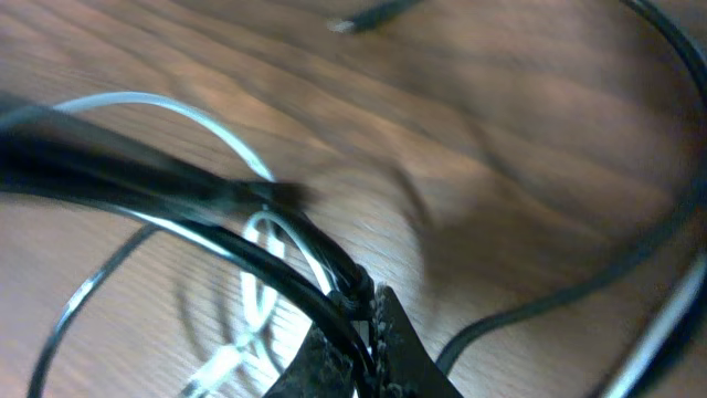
What's the camera's distance to pixel x=563, y=360? Roughly is fine. Tell me briefly.
12 cm, roughly.
Give me the direct distance from pixel x=499, y=42 to pixel x=134, y=37. Roughly is fine. Tell me briefly.
Estimated: 19 cm.
What depth does the camera see pixel x=514, y=44 at? Roughly is fine. Tell me briefly.
Approximately 14 cm.
Which of these two is further from the camera: pixel x=499, y=42, pixel x=199, y=54? Answer in a sentence.
The farther one is pixel x=199, y=54.
What's the distance to pixel x=534, y=144 from the camera position? Roughly is fine. Tell me briefly.
Depth: 13 cm.
What's the distance to pixel x=179, y=251 from the camera position? Roughly is fine. Tell me briefly.
Roughly 17 cm from the viewpoint.
how far is pixel x=534, y=144 from pixel x=514, y=44 in real life
Roughly is fine. Answer in a sentence.
The distance is about 4 cm.
Give me the depth of pixel x=134, y=37. Roughly is fine. Tell me briefly.
Roughly 20 cm from the viewpoint.
